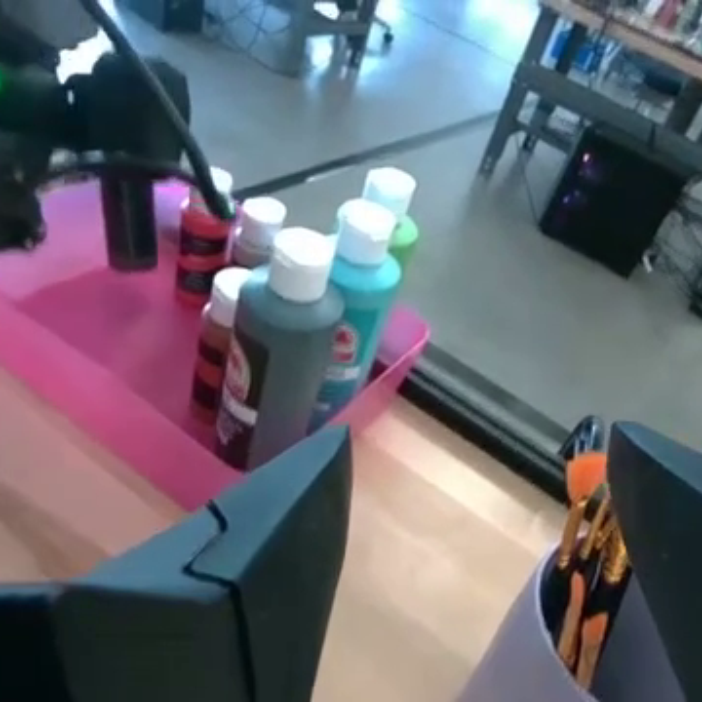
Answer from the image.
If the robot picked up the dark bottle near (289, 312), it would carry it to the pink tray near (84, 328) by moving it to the left in the frame.
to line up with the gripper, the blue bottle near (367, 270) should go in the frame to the right.
